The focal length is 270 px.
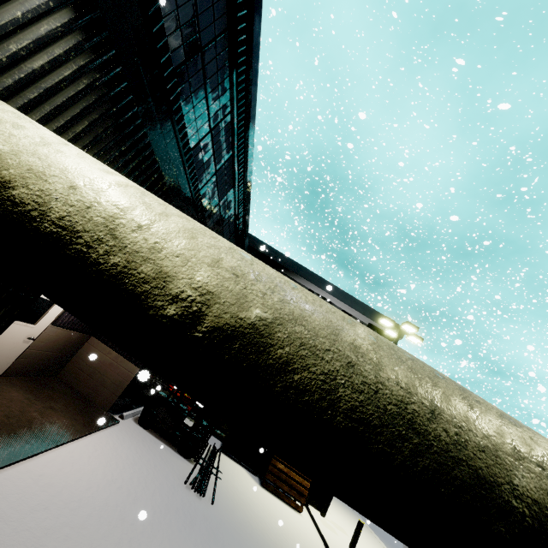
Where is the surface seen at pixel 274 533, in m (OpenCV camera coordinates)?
(0.01, 7.68, 8.09)

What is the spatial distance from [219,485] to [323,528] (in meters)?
5.17

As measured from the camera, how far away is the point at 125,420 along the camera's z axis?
8992 millimetres

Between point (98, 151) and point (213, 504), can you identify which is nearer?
point (98, 151)

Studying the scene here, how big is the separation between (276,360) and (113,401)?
9.43 m

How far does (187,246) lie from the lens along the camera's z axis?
171cm

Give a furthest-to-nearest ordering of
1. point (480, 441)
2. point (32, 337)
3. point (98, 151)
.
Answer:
point (32, 337)
point (98, 151)
point (480, 441)

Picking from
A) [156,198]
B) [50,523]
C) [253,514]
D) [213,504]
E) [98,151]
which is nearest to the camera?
[156,198]

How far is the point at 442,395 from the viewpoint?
1607 mm

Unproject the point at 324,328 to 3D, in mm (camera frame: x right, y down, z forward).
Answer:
(300, 325, 1640)

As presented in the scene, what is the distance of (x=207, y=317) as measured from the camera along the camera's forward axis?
1.54 m

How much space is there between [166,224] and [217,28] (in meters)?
4.15

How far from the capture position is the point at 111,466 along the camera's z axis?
6.20 meters

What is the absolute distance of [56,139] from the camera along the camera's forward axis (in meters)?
2.02

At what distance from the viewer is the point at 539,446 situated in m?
1.62

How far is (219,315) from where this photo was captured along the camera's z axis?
1.54 meters

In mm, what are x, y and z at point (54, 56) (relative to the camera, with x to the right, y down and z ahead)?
(-1962, -1939, 2447)

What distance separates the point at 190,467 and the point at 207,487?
944 millimetres

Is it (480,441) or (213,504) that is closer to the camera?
(480,441)

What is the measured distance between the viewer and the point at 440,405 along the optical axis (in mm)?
1553

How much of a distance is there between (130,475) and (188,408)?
751 centimetres

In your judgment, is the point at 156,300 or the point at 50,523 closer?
the point at 156,300

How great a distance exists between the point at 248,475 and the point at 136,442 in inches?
232
